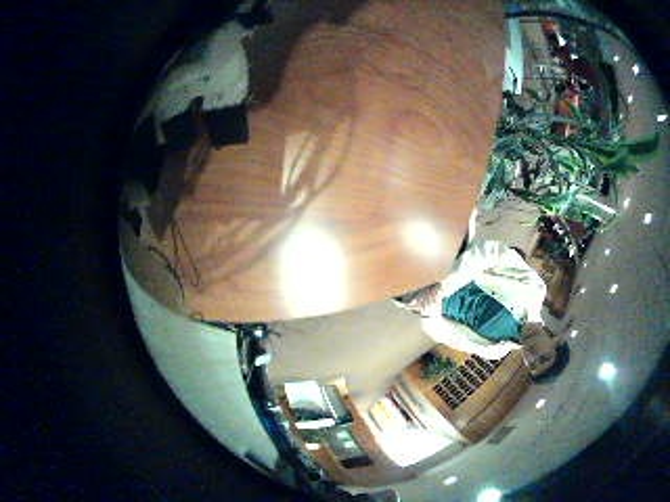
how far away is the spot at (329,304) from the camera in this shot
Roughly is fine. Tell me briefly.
Relative to the camera, the spot at (329,304) sits at a depth of 6 inches.
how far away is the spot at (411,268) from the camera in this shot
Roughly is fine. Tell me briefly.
Relative to the camera, the spot at (411,268) sits at a depth of 8 inches.
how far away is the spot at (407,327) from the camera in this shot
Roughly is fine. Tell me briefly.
Relative to the camera, the spot at (407,327) sits at a depth of 78 inches.
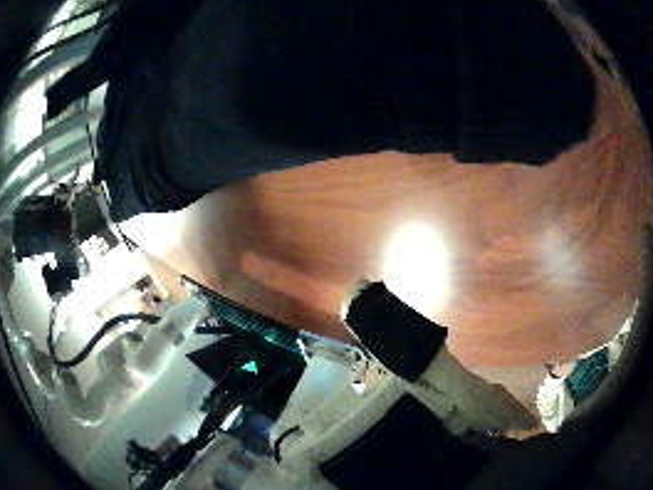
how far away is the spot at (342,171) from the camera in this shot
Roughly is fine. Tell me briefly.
Relative to the camera, the spot at (342,171) sits at a depth of 4 inches.
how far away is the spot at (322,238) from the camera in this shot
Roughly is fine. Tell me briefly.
Relative to the camera, the spot at (322,238) sits at a depth of 5 inches.
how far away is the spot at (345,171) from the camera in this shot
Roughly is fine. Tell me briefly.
Relative to the camera, the spot at (345,171) sits at a depth of 4 inches.
